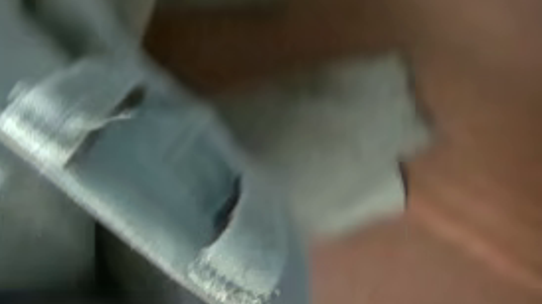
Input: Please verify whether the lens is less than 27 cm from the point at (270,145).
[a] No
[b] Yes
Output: a
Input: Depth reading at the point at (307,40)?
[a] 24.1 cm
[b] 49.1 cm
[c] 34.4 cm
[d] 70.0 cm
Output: b
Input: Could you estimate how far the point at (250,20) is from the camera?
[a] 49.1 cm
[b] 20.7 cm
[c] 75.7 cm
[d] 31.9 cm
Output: a
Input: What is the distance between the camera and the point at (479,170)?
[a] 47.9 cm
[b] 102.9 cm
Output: a
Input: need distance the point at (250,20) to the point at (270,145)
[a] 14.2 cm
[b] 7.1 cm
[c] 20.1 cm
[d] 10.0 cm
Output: d
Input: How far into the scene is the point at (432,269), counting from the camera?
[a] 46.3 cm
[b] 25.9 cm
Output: a
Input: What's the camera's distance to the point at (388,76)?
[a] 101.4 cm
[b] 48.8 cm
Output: b
